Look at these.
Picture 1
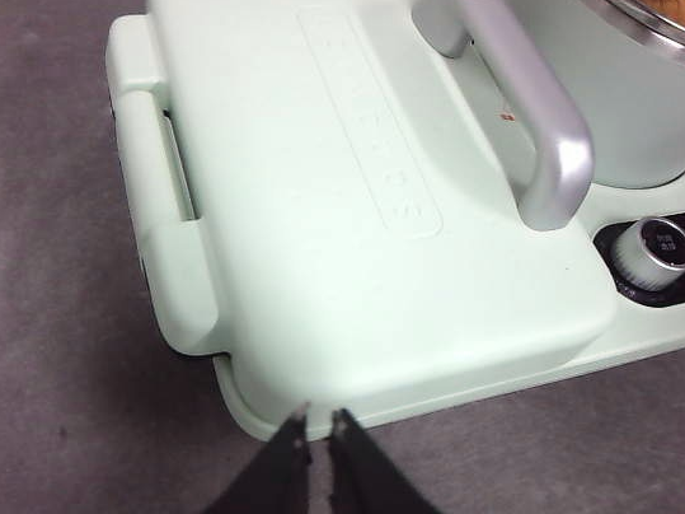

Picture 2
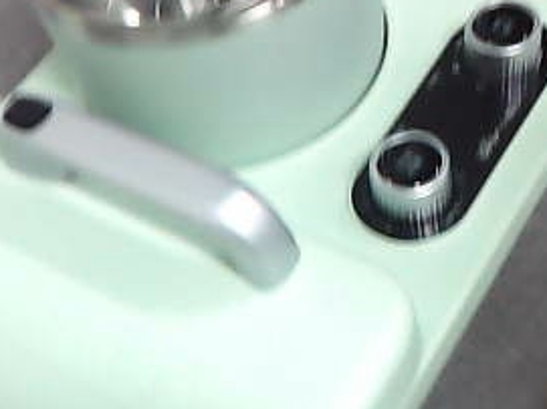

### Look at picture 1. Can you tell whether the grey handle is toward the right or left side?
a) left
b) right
b) right

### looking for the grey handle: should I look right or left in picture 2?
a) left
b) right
a) left

